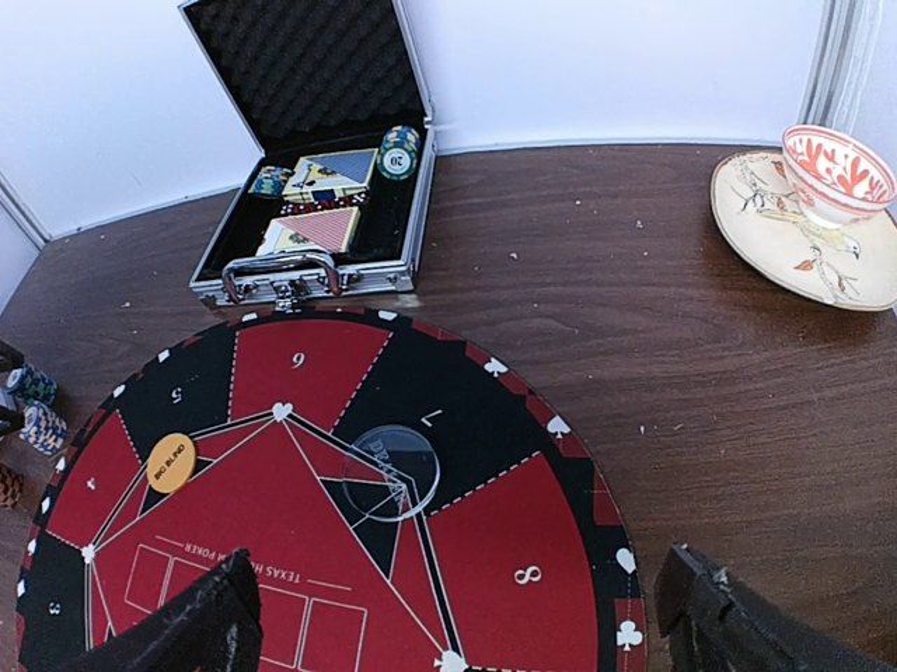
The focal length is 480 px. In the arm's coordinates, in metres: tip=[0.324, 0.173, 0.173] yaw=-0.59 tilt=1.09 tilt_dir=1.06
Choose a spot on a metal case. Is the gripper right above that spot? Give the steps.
Metal case: pixel (285, 279)
Spot straight below the gripper: (516, 622)
Gap right in the picture ~ -0.159 m
Gap up in the picture ~ 0.243 m
Picture right, in the arm's axes = (cos(yaw), sin(yaw)) = (cos(-0.59), sin(-0.59)) = (0.831, -0.556)
Picture up, in the arm's axes = (-sin(yaw), cos(yaw)) = (0.556, 0.831)
Move = gap right * picture right + gap up * picture up = -0.159 * (0.831, -0.556) + 0.243 * (0.556, 0.831) = (0.003, 0.290) m
Target = tip + move = (0.324, 0.173) + (0.003, 0.290) = (0.327, 0.463) m
Distance to move = sqrt(0.003**2 + 0.290**2) = 0.290 m
Lined up (within 0.02 m)? 0.290 >= 0.02, so no
